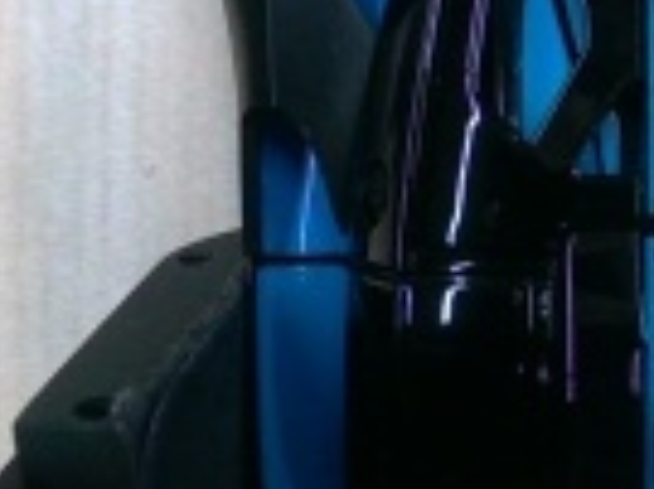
camera range to the toy car at column 651, row 225: 66 millimetres
pixel column 109, row 326 camera depth: 77 millimetres
farther object (pixel column 7, row 45 | pixel column 467, row 215): pixel column 7, row 45
camera-to-pixel column 540, row 79 distance: 69 millimetres
pixel column 457, row 191 depth value: 71 millimetres
